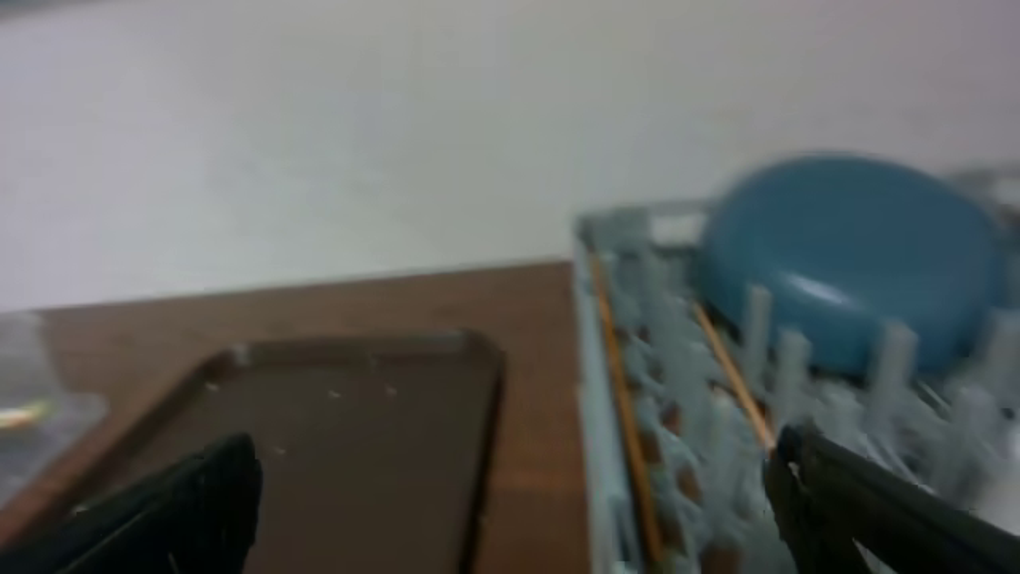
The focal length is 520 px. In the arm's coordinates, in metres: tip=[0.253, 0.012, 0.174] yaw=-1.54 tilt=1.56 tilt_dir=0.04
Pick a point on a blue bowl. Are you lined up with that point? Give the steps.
Blue bowl: pixel (869, 247)
Spot straight below the gripper: below the image
Gap right in the image: about 0.221 m
Gap up in the image: about 0.240 m
Image right, in the arm's axes = (cos(yaw), sin(yaw)) = (cos(-1.54), sin(-1.54)) = (0.031, -1.000)
Image up, in the arm's axes = (-sin(yaw), cos(yaw)) = (1.000, 0.031)
Move = gap right * image right + gap up * image up = 0.221 * (0.031, -1.000) + 0.240 * (1.000, 0.031) = (0.247, -0.214) m
New position = tip + move = (0.253, 0.012) + (0.247, -0.214) = (0.500, -0.202) m
Length of the move = sqrt(0.247^2 + (-0.214)^2) = 0.327 m
Lined up (within 0.02 m)? 0.327 >= 0.02, so no
